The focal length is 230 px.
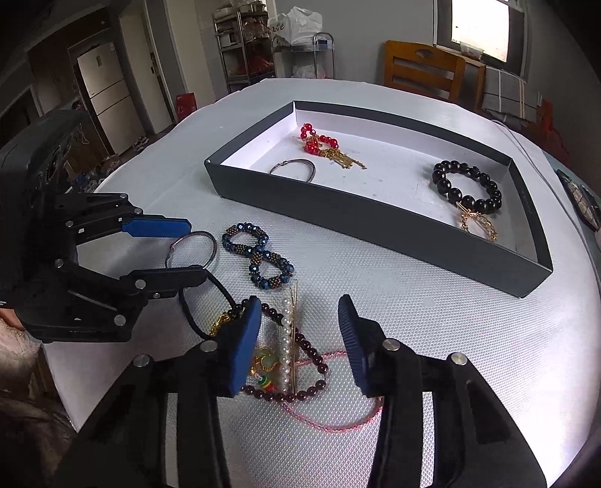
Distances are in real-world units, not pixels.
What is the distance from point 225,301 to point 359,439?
11.9 cm

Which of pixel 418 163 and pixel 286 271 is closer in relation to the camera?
pixel 286 271

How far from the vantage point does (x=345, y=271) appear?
0.499ft

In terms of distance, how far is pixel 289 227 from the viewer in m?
0.181

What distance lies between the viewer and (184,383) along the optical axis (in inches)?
2.18

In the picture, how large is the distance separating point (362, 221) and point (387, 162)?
0.115 meters

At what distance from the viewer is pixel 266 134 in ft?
0.807

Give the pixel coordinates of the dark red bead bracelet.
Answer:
[301,394]

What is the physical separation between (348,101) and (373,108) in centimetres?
5.6

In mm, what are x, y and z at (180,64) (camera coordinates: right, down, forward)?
(-1102, -1721, 1450)

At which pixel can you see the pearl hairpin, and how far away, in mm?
[289, 338], 126 mm

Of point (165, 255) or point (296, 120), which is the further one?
point (296, 120)

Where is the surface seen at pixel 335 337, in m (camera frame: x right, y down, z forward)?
(0.022, 0.053, 0.126)

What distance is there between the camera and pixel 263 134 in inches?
9.45

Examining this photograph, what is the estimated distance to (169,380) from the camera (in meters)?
0.060

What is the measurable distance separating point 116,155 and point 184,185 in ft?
10.414

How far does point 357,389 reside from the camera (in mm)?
105

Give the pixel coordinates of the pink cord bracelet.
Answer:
[330,420]

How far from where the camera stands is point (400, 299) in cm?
13.5

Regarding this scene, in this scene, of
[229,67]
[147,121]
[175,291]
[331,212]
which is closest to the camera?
[175,291]
